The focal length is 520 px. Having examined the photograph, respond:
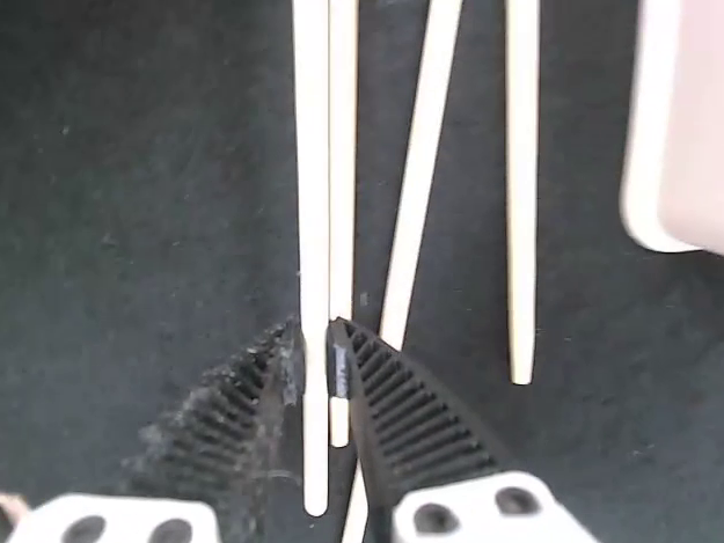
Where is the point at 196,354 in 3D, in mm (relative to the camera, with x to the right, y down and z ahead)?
(-44, 22, 140)

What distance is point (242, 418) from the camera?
3.73 inches

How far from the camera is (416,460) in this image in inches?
3.45

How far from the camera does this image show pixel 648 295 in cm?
17.3

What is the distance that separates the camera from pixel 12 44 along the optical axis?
0.364ft

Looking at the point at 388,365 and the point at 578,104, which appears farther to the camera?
the point at 578,104

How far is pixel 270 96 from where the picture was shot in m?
0.127

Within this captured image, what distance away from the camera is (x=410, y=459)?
8.8cm

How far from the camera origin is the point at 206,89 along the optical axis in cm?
12.3

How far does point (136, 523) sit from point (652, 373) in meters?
0.172

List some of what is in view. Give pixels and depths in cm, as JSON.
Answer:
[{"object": "chopstick", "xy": [311, 169], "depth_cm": 12.0}]

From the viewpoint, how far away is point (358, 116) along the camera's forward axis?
0.133 m

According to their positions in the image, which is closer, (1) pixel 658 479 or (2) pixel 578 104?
(2) pixel 578 104

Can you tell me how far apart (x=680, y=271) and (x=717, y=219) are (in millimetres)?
39

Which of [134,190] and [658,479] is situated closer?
[134,190]

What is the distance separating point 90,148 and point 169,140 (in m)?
0.017

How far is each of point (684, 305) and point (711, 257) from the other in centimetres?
1.8

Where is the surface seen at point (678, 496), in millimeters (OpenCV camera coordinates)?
(123, 88, 208)
